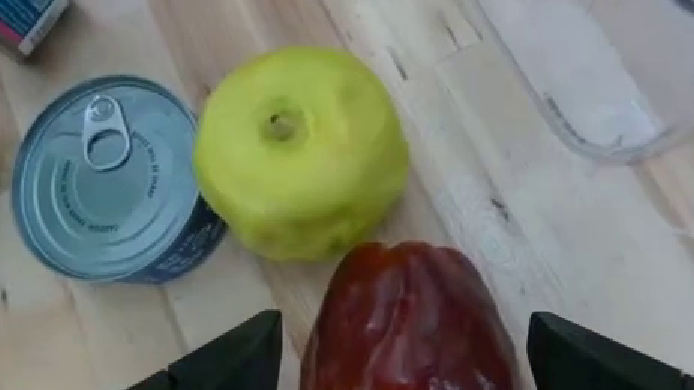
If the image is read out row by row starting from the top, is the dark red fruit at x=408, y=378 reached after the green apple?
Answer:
yes
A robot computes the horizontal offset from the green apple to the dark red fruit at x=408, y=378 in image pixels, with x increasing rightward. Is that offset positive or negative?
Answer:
positive
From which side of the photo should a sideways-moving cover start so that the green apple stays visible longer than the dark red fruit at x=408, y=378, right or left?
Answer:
right
